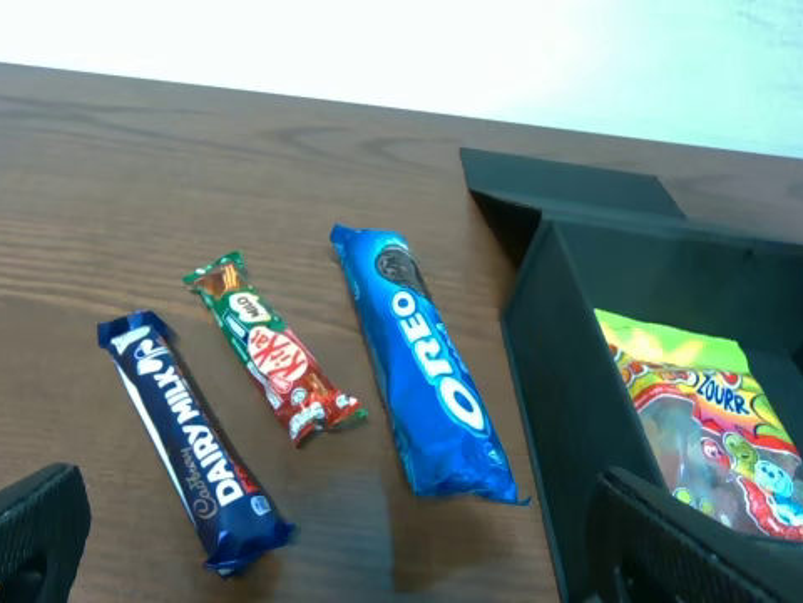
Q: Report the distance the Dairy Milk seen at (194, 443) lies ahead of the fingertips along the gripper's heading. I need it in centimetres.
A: 11.1 centimetres
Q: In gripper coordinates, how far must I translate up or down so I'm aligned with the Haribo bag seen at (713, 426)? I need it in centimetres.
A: 11.2 centimetres down
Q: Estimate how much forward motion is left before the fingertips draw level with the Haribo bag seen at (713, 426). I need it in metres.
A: 0.156 metres
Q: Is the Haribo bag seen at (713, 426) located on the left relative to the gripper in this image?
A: No
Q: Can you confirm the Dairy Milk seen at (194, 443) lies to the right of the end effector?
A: No
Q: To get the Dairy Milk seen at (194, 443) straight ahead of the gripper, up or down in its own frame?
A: Down
